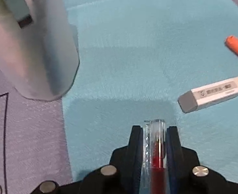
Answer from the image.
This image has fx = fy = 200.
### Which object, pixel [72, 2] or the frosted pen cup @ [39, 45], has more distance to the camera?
Pixel [72, 2]

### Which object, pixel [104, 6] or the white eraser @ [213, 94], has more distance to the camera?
Pixel [104, 6]

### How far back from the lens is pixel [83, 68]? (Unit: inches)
Approximately 8 inches

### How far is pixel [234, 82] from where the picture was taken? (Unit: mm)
Approximately 156 millimetres

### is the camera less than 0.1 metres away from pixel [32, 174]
No

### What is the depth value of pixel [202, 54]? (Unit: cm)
Approximately 19 centimetres

